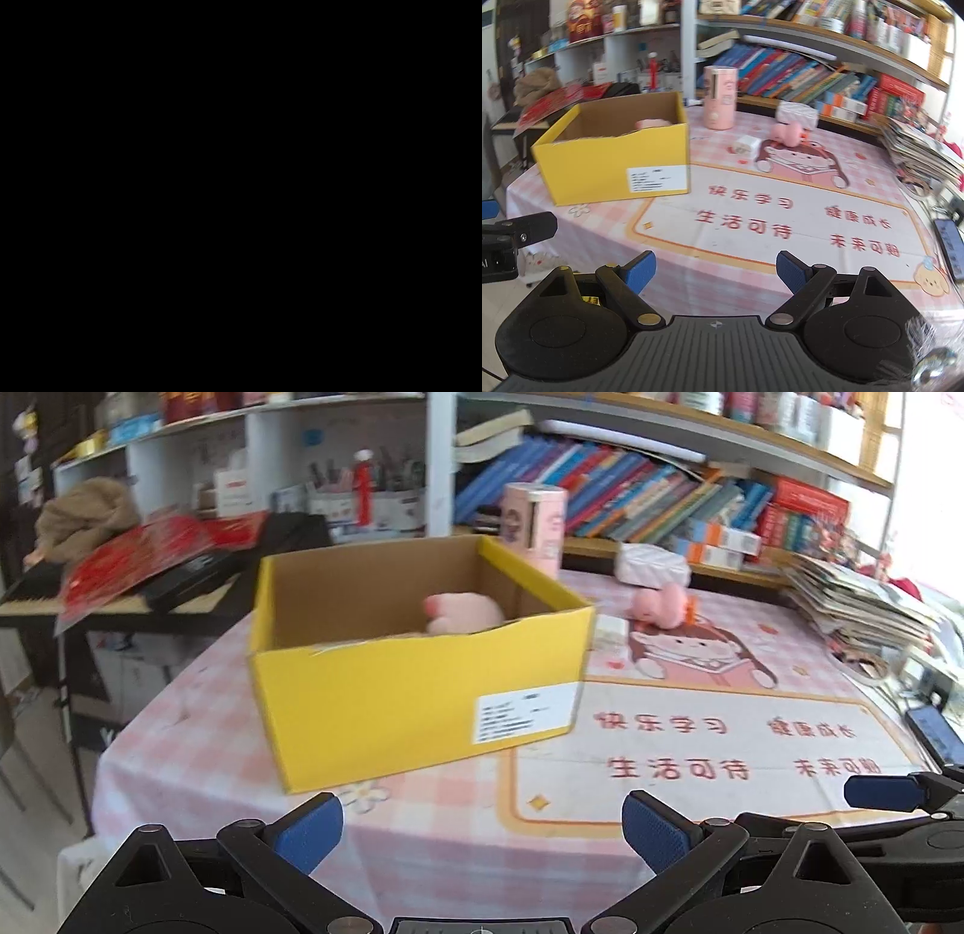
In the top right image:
more distant of the spot at pixel 675,62 / the yellow cardboard box near 614,168: spot at pixel 675,62
line length the small white box near 747,144 to the pink cylinder near 720,96 (centimetres): 16.0
the pink cylinder near 720,96 range from camera (centimetres): 51.0
spatial distance the spot at pixel 787,52 to the spot at pixel 756,64 (centimetres): 12.1
